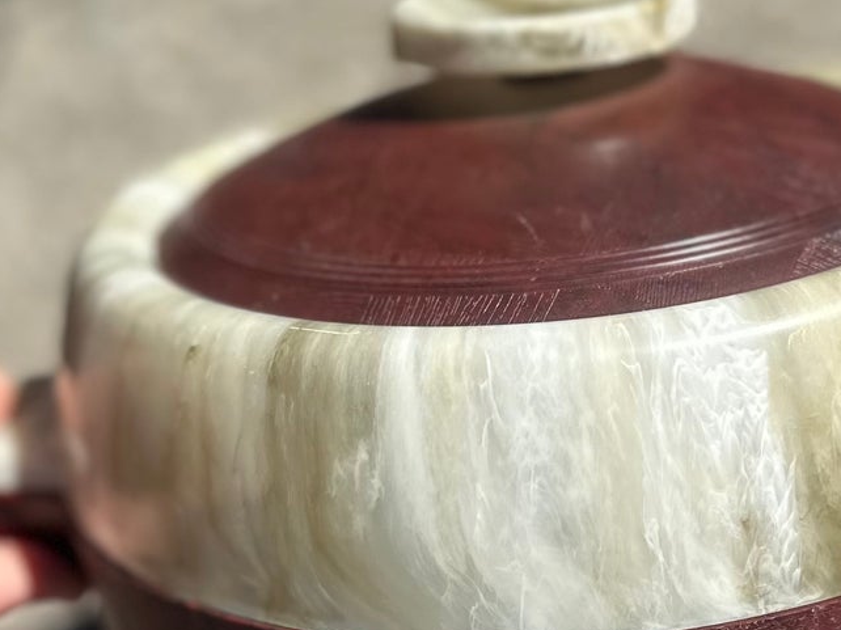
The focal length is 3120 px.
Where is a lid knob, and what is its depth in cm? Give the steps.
Pixel: (546, 18)
Endpoints: (392, 32), (698, 4)
Size in the image = sqrt((698 - 392)**2 + (32 - 4)**2) = 307 px
True size ~ 6.5 cm
Depth = focal length * true size / size in the image = 3120 * 6.5 / 307 = 66.1 cm
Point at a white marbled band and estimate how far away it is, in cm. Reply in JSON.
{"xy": [582, 426], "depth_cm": 60.4}
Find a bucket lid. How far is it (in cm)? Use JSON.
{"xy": [562, 173], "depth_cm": 64.3}
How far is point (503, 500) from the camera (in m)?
0.607
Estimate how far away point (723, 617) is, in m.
0.612
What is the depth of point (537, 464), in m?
0.605
